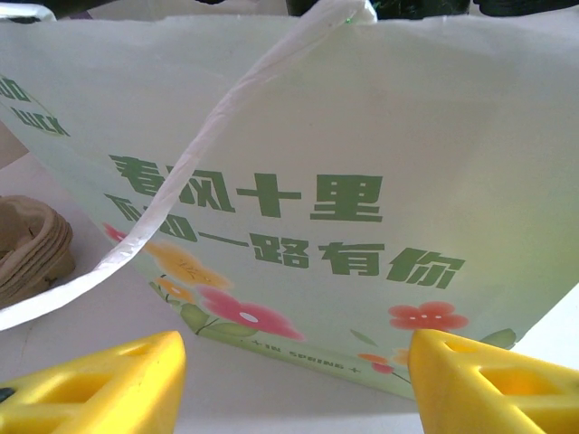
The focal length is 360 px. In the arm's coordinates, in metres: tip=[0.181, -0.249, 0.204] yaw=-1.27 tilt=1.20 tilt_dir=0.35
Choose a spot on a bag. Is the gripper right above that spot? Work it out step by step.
Bag: pixel (407, 117)
Where the gripper would land: below the image
Offset right in the image ≈ 0.028 m
Offset up in the image ≈ 0.024 m
Image right, in the arm's axes = (cos(yaw), sin(yaw)) = (cos(-1.27), sin(-1.27)) = (0.296, -0.955)
Image up, in the arm's axes = (-sin(yaw), cos(yaw)) = (0.955, 0.296)
Move = offset right · image right + offset up · image up = 0.028 · (0.296, -0.955) + 0.024 · (0.955, 0.296) = (0.031, -0.020) m
New position = tip + move = (0.181, -0.249) + (0.031, -0.020) = (0.212, -0.269) m
Distance to move = √(0.031² + (-0.020)²) = 0.037 m
Lined up (within 0.02 m)? 0.037 ≥ 0.02, so no
